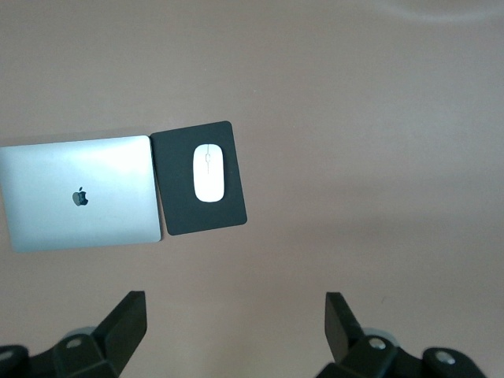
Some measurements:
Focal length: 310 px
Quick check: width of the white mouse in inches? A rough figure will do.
The span of the white mouse from edge to edge is 2 in.

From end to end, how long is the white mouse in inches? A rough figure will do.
From one end to the other, the white mouse is roughly 4 in.

